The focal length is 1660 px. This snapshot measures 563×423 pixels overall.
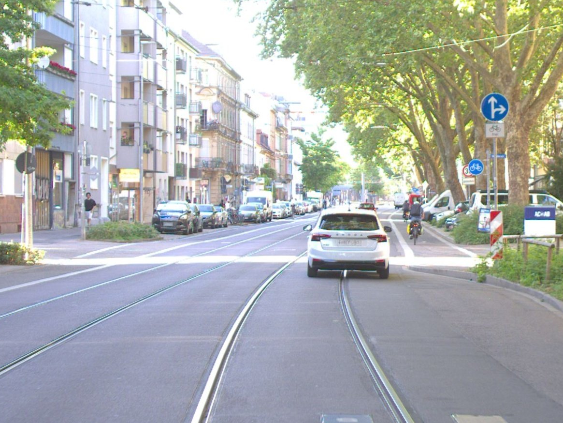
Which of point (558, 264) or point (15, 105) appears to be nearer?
point (558, 264)

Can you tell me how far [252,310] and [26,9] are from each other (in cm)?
2256

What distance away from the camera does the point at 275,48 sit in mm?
76277

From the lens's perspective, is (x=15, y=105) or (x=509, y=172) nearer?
(x=15, y=105)

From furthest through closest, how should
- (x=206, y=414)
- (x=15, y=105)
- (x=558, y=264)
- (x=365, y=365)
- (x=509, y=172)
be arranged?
(x=509, y=172), (x=15, y=105), (x=558, y=264), (x=365, y=365), (x=206, y=414)

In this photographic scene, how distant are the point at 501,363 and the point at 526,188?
50.2 metres

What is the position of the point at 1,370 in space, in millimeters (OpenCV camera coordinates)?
(-2573, 1454, 15325)

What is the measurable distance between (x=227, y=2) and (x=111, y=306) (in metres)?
41.8

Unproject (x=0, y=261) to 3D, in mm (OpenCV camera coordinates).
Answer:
(-6919, 1216, 41162)

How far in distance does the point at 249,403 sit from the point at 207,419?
2.73 ft

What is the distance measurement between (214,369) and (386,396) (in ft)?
8.30

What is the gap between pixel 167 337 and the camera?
62.0 feet

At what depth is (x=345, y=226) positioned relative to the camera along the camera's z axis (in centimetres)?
3357

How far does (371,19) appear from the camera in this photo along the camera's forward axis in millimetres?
65845

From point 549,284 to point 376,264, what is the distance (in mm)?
4480

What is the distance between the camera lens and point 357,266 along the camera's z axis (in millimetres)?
33516

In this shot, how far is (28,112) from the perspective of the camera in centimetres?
4539

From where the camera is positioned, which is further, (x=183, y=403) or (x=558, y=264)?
(x=558, y=264)

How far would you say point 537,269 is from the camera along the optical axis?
106ft

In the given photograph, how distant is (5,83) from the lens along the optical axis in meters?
43.0

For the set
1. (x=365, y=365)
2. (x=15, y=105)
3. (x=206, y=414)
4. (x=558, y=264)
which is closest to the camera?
(x=206, y=414)

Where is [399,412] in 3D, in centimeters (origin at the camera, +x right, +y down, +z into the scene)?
(88, 149, 1236)

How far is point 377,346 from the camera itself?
1786 centimetres
